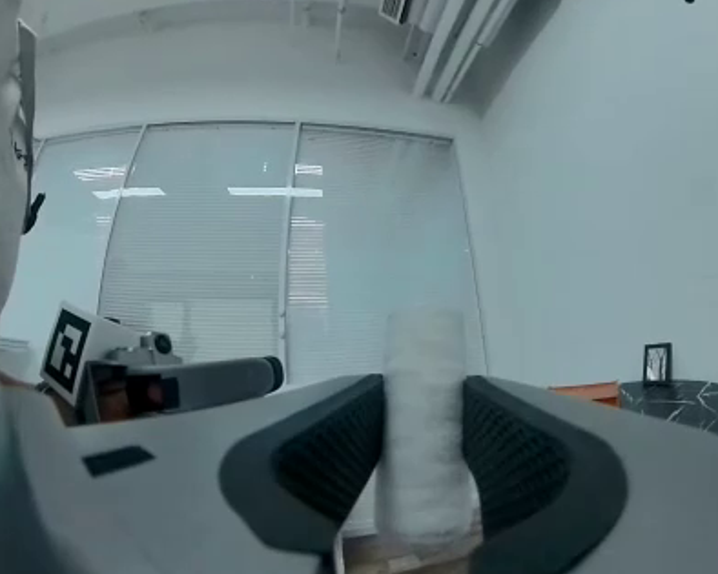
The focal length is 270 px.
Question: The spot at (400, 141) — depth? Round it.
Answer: ~65 in.

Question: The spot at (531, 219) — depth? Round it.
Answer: ~53 in.

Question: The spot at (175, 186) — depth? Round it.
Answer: ~57 in.

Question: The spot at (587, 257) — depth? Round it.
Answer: ~38 in.

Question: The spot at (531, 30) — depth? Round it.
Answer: ~39 in.

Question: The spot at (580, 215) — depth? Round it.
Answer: ~38 in.

